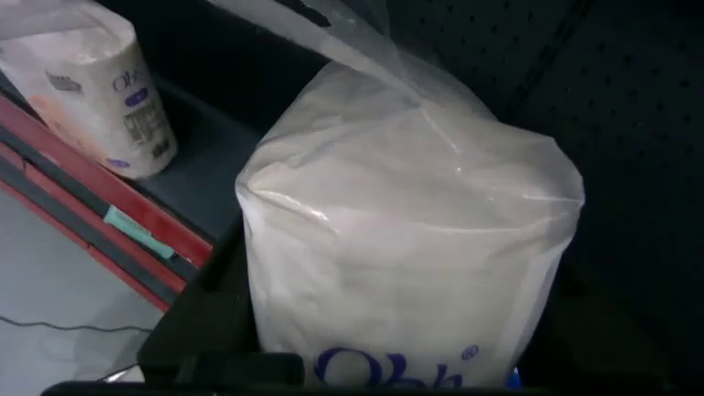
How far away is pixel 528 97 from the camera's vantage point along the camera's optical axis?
1.314 ft

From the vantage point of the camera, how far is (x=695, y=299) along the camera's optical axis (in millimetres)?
405

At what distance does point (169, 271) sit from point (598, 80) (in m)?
0.824

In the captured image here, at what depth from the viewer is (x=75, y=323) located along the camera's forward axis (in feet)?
3.982

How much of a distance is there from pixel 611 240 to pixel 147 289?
129.7 centimetres

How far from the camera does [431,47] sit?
428 millimetres

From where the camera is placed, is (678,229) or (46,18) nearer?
(46,18)

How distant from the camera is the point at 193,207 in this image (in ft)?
1.284

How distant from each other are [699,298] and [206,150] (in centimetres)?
58.8

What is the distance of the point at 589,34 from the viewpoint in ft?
1.095

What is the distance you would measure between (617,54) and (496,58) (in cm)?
10.8

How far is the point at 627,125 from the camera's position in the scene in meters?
0.365

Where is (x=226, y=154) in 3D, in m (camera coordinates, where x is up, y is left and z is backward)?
(0.051, 0.142, -0.431)

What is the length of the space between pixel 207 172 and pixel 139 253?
529 mm

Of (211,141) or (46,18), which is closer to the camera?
(46,18)

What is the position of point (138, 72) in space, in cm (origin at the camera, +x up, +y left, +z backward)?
(11.1, 18.3, -32.0)

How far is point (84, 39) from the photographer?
29.5cm

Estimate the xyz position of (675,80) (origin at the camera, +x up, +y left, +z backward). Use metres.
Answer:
(0.105, -0.296, -0.322)

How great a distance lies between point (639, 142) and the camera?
1.208 feet

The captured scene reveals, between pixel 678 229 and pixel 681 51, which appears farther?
pixel 678 229

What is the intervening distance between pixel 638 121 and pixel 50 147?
2.148ft
